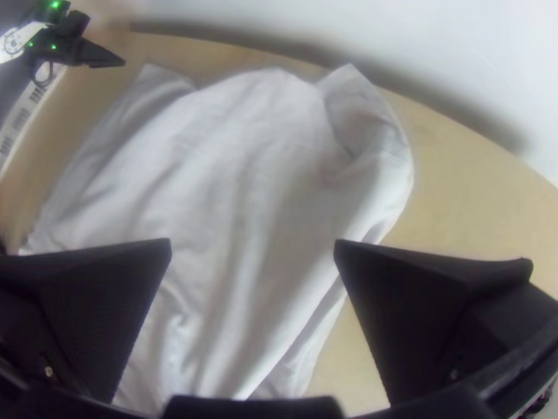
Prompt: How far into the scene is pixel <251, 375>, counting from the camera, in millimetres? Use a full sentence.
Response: Pixel <251, 375> appears at a camera distance of 257 millimetres.

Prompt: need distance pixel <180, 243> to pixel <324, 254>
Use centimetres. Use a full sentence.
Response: A string stretched from pixel <180, 243> to pixel <324, 254> would measure 17.3 centimetres.

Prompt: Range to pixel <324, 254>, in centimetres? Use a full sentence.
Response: Along the camera's viewing axis, pixel <324, 254> is 28.0 centimetres out.

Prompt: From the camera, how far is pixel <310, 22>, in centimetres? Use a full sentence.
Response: In this image, the depth of pixel <310, 22> is roughly 39.5 centimetres.

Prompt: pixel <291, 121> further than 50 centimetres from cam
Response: No.

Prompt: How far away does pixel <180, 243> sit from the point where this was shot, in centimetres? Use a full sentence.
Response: Pixel <180, 243> lies at roughly 31.3 centimetres from the camera.

